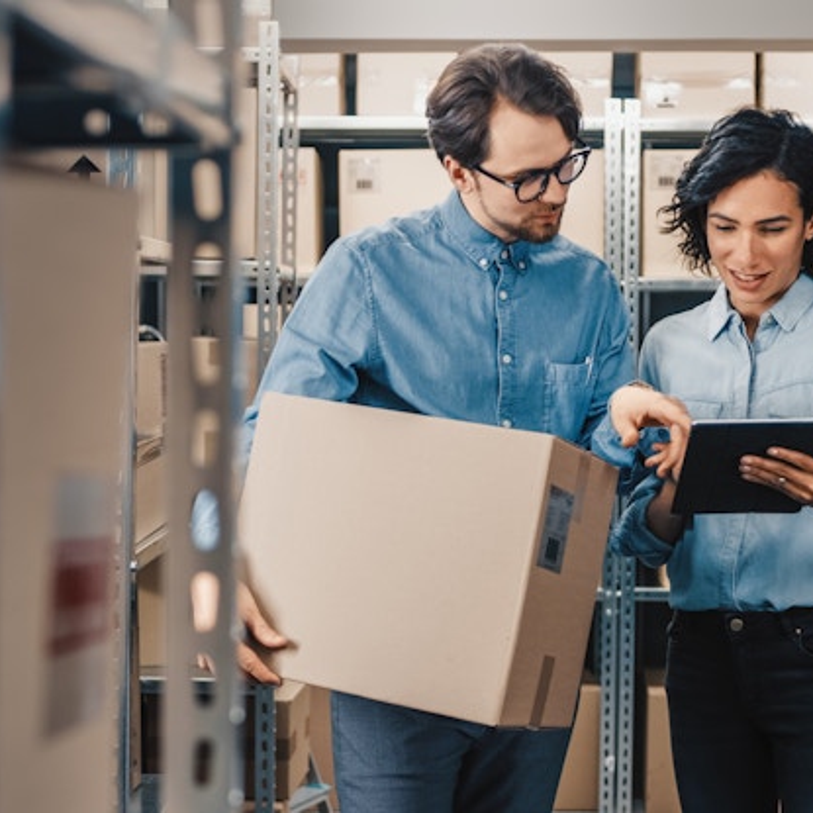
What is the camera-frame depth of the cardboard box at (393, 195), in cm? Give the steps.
Edge pixels: (338, 191), (449, 191)
True span across the line of sight ≈ 28.7 cm
Span in the image = 449 - 338 = 111 px
Focal length ≈ 1370 px
Distance = focal length · true span / span in the image = 1370 · 28.7 / 111 = 354.2 cm
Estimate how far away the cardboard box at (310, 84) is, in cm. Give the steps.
Edge pixels: (311, 53), (311, 116)
True span across the line of sight ≈ 16.5 cm
Span in the image = 116 - 53 = 63 px
Distance = focal length · true span / span in the image = 1370 · 16.5 / 63 = 358.8 cm
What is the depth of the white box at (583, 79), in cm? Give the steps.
Edge pixels: (543, 54), (612, 54)
True span across the line of sight ≈ 18.0 cm
Span in the image = 612 - 543 = 69 px
Distance = focal length · true span / span in the image = 1370 · 18.0 / 69 = 357.4 cm
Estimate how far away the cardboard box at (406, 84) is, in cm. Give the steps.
Edge pixels: (358, 55), (455, 55)
True span across the line of sight ≈ 25.3 cm
Span in the image = 455 - 358 = 97 px
Distance = focal length · true span / span in the image = 1370 · 25.3 / 97 = 357.3 cm
